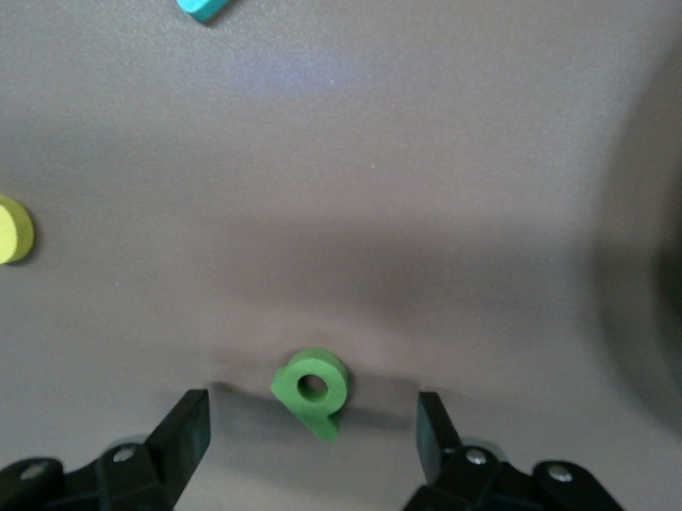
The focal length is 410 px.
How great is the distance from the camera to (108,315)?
15.1 cm

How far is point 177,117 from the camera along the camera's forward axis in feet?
0.43

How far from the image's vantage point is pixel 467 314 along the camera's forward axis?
0.475 ft

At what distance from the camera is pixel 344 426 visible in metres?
0.16

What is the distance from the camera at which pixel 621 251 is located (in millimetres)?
136

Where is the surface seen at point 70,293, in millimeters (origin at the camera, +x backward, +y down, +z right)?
(-149, 13, -100)

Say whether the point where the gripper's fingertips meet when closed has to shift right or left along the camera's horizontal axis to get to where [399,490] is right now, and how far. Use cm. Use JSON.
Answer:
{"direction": "right", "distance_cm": 3.3}

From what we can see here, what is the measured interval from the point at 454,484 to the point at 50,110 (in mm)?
163

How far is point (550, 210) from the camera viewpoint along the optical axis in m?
0.14

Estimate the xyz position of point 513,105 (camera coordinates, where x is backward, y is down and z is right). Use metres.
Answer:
(-0.128, -0.047, 0.053)

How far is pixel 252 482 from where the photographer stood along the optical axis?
166mm

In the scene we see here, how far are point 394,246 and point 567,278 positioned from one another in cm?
6.0

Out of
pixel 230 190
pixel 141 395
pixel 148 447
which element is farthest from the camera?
pixel 141 395

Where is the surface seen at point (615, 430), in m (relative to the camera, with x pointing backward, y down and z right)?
(-0.153, 0.065, 0.102)

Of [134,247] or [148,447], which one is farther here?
[134,247]

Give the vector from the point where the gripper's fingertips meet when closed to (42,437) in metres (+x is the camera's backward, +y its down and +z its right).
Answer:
(-0.001, 0.013, -0.111)

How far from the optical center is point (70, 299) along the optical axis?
0.15 m

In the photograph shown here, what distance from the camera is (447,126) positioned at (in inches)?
5.12

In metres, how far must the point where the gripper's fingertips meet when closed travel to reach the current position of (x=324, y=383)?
0.02

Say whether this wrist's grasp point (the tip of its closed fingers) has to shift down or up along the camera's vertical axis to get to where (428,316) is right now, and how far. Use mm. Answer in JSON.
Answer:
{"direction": "up", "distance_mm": 39}

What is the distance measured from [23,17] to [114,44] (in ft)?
0.09

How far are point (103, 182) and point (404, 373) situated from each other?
0.12m

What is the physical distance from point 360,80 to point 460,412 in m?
0.12

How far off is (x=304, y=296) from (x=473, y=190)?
68 mm

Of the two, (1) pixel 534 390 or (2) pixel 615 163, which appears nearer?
(2) pixel 615 163

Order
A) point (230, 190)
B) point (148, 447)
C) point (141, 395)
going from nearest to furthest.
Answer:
point (148, 447) < point (230, 190) < point (141, 395)

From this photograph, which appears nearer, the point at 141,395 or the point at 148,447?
the point at 148,447
